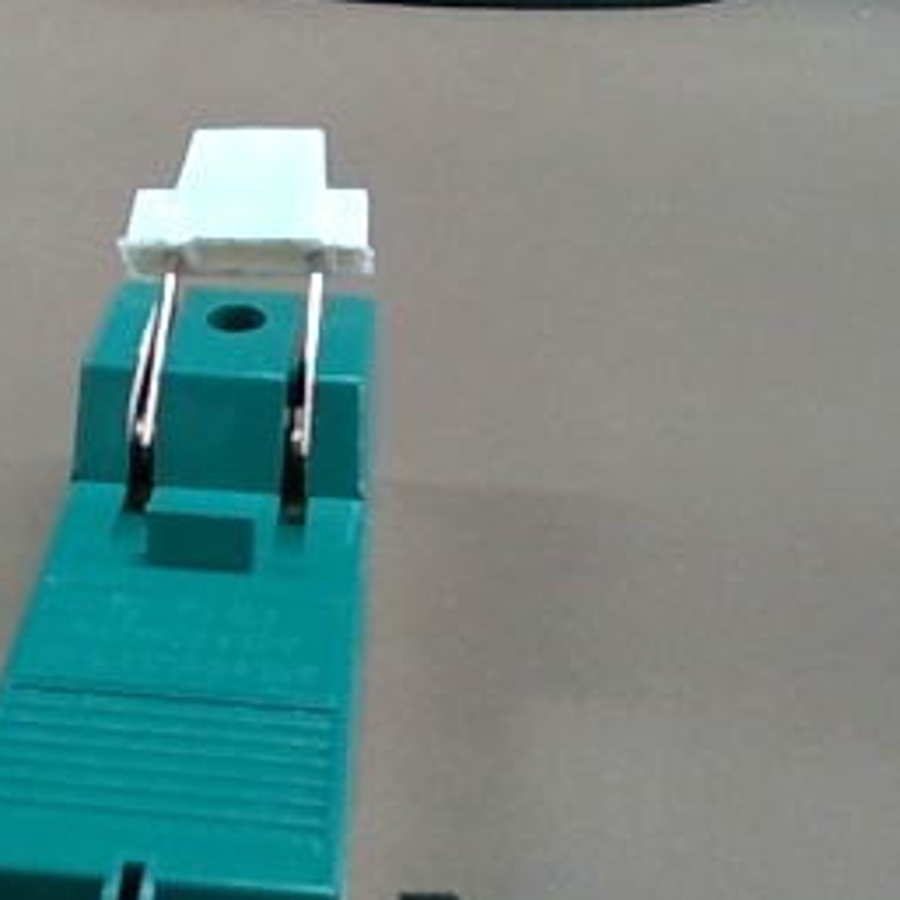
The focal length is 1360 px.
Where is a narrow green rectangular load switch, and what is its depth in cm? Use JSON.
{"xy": [148, 821], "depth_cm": 14.8}
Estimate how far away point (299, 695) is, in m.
0.162
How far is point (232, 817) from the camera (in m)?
0.148
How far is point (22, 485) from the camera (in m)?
0.250
